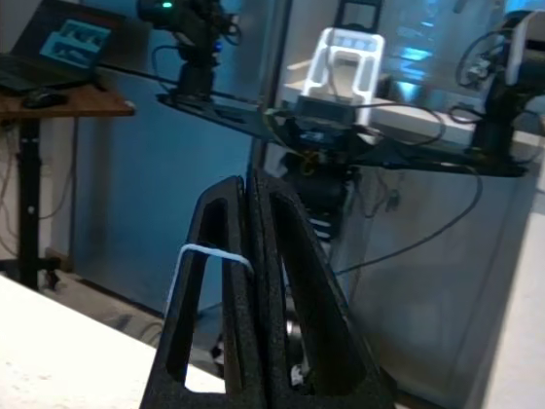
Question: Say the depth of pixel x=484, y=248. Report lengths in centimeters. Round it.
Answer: 151 cm

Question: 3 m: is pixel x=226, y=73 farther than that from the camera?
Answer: no

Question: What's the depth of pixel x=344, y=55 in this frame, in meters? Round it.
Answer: 1.36 m

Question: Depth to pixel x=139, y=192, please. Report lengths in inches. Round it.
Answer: 72 in

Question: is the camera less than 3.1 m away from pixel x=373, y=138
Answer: yes

